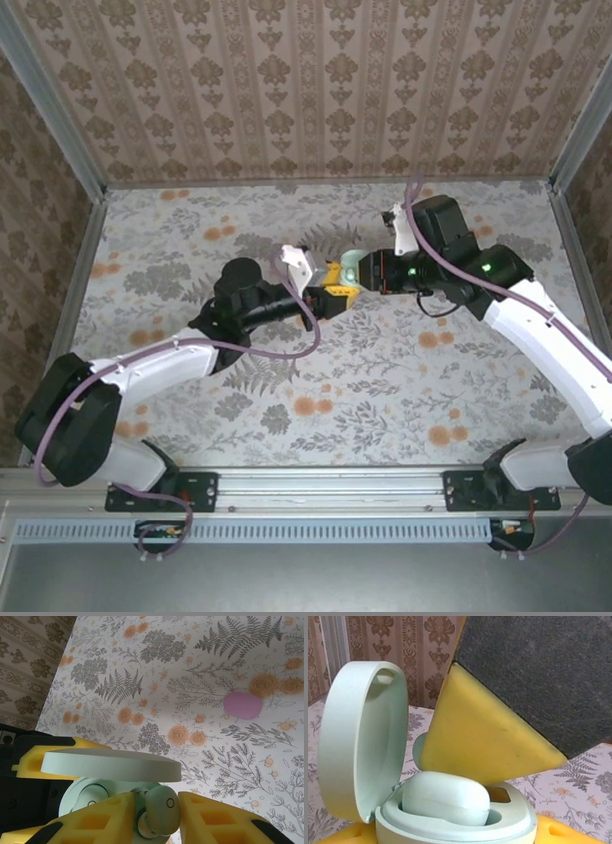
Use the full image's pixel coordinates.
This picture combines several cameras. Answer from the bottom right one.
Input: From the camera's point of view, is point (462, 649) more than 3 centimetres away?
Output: yes
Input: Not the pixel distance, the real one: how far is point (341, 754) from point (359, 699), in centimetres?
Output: approx. 1.2 centimetres
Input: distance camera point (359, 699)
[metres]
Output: approx. 0.065 metres
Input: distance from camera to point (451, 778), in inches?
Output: approx. 3.2 inches
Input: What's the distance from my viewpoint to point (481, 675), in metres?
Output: approx. 0.074 metres
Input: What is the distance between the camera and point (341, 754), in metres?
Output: approx. 0.062 metres
